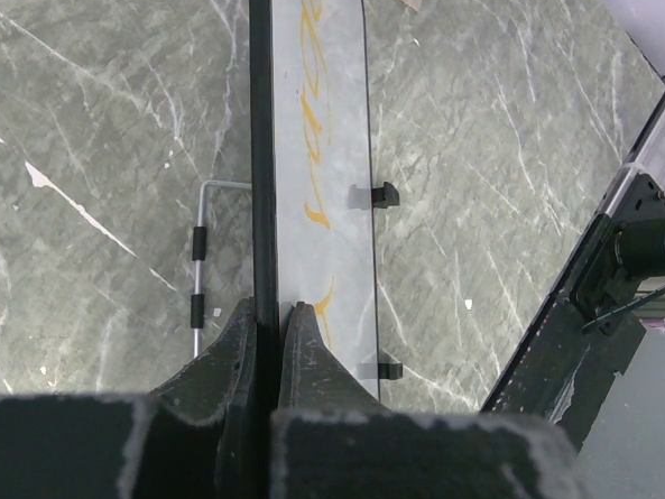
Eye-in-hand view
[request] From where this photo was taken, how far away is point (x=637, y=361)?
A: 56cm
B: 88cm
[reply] A
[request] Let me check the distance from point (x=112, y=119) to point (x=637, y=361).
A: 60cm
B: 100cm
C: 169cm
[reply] A
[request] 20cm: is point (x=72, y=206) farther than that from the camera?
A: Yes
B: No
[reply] A
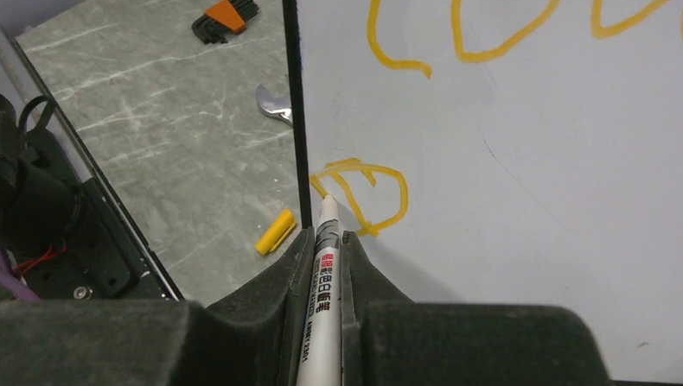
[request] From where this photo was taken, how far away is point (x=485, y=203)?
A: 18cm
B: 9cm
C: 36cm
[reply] A
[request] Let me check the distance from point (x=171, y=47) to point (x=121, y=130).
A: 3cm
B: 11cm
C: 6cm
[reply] B
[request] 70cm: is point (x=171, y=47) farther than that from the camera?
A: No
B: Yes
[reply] A
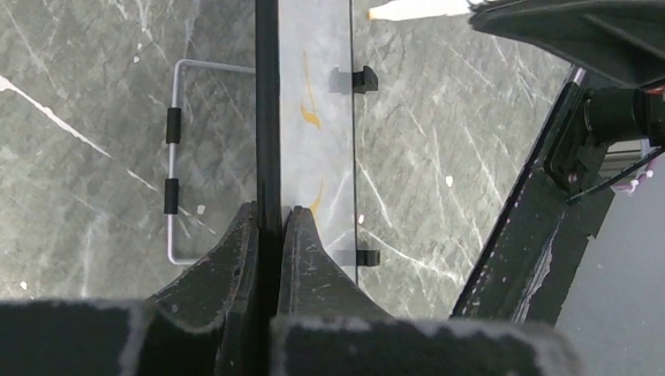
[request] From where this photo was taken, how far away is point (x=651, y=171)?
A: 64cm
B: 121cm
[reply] A
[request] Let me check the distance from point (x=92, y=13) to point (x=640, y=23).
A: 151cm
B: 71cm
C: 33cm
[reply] C
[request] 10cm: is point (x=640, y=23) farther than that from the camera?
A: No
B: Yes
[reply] B
